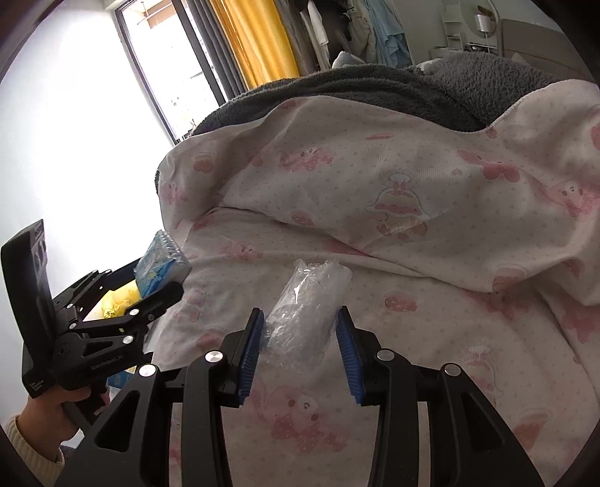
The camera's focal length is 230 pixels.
pixel (476, 323) vs pixel (294, 82) nearer	pixel (476, 323)
distance camera to pixel (343, 214) (m)	0.213
Distance (pixel (141, 198), pixel (195, 357)) (m)	1.637
viewer distance to pixel (150, 194) (m)	1.457
pixel (224, 377) distance from lens (m)	0.070
which farther pixel (141, 198) or pixel (195, 357)	pixel (141, 198)
